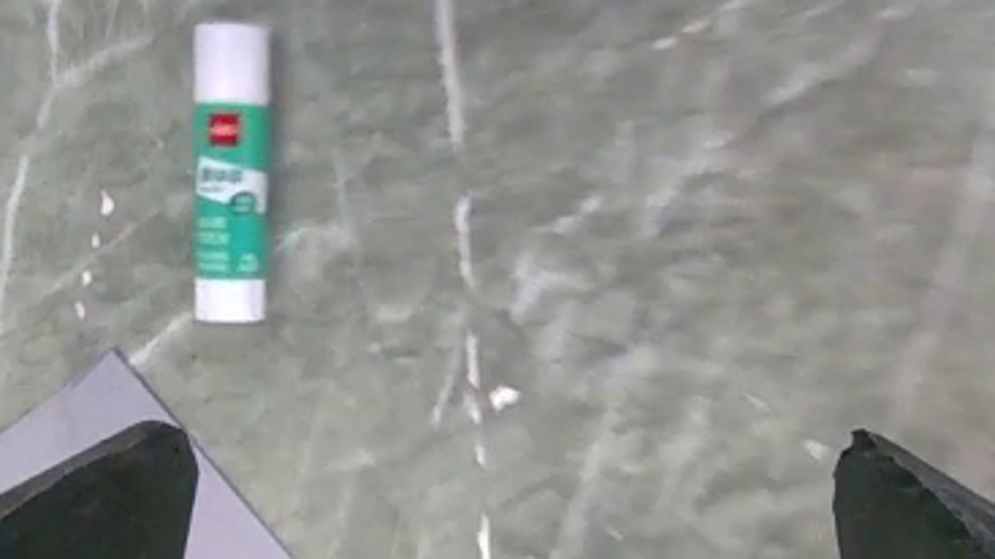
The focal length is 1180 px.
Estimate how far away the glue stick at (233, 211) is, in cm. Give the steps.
Real size ≈ 8.2 cm
Edge pixels: (233, 20), (233, 324)
Apparent size = 324 - 20 = 304 px
Distance from the camera = focal length * real size / apparent size = 1180 * 8.2 / 304 = 31.8 cm
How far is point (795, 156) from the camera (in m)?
0.39
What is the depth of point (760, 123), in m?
0.38
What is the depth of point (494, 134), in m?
0.36
